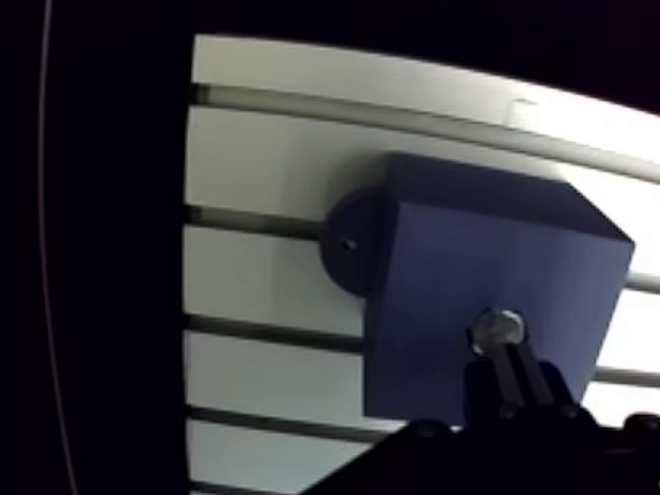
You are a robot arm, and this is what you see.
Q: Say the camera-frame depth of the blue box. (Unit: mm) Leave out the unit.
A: 178
